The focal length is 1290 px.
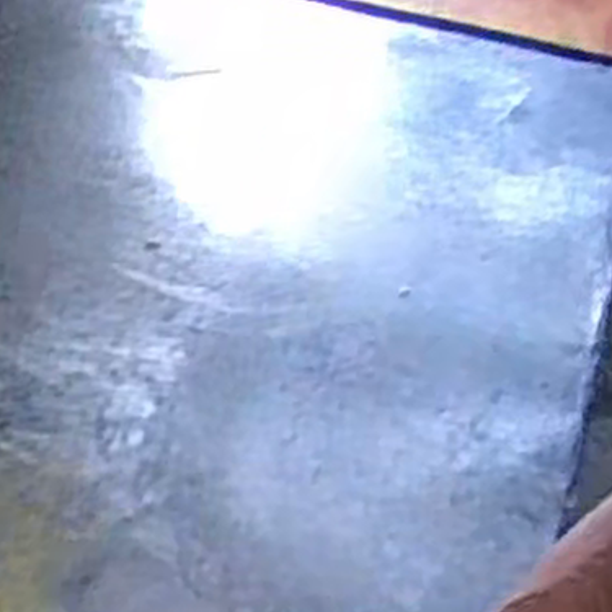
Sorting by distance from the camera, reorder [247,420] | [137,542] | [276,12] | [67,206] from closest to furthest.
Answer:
[137,542], [247,420], [67,206], [276,12]

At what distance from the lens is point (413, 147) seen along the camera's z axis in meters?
0.89

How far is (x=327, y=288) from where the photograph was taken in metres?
0.78

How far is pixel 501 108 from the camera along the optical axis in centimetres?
93.3

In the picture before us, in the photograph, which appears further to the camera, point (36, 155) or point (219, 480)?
point (36, 155)

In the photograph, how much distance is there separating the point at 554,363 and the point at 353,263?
131mm

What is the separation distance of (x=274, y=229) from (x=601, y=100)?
282mm

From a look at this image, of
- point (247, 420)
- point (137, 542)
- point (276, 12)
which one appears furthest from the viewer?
point (276, 12)

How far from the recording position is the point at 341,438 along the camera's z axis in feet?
2.33

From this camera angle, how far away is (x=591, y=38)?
99.6cm

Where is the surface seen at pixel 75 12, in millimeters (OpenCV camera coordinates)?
(-172, -221, 945)

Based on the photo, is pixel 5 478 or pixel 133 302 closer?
pixel 5 478

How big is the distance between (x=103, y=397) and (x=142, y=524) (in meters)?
0.09

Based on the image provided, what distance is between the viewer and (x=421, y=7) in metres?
1.01

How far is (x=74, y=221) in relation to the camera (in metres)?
0.80

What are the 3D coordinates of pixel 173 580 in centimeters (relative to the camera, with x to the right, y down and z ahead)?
(-6.5, 13.3, 63.3)

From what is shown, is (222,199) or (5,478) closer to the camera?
(5,478)

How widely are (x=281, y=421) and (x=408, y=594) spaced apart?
0.12 meters

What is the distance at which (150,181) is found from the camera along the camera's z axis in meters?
0.84

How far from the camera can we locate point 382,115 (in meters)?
0.92

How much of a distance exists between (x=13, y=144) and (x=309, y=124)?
207 mm

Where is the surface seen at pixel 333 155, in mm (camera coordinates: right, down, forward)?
(19, -103, 884)

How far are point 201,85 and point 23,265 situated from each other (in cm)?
22.5
